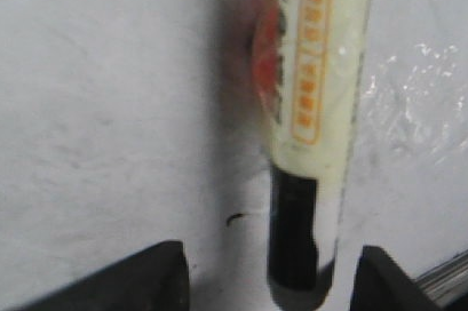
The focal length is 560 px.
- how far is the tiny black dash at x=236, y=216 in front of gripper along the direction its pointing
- 24 mm
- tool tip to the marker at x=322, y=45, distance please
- 54 mm
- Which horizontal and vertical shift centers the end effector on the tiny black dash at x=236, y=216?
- left: 8 mm and up: 3 mm
